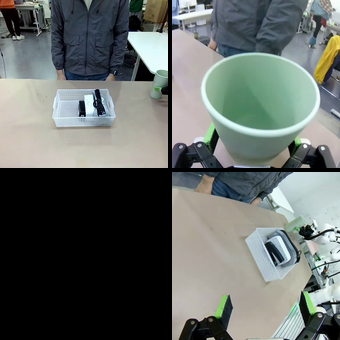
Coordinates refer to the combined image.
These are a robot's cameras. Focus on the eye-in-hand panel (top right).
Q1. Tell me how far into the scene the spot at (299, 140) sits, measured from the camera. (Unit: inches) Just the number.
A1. 4.0

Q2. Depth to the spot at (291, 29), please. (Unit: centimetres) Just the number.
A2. 38.4

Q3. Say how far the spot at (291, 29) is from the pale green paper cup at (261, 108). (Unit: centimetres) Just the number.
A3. 33.8

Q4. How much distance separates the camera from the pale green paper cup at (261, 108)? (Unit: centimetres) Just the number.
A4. 14.3

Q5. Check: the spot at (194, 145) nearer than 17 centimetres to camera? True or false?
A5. True.

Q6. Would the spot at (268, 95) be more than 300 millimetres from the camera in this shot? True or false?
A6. False.

